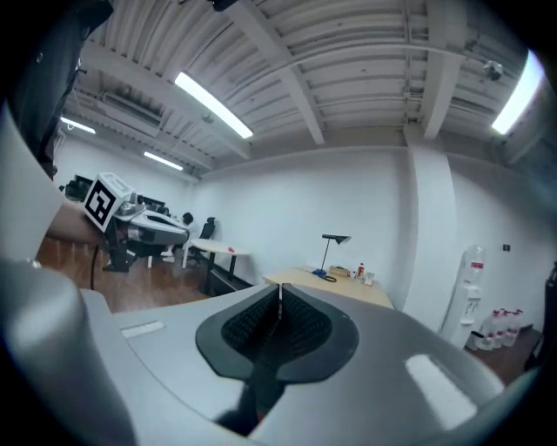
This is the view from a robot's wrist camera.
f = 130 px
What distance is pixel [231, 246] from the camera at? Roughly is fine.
roughly 86 in
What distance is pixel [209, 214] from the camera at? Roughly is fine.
roughly 144 in
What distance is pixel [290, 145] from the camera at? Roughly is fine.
roughly 95 in
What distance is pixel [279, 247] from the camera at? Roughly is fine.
roughly 88 in
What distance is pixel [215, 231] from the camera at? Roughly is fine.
roughly 131 in
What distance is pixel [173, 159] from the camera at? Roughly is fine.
roughly 159 in
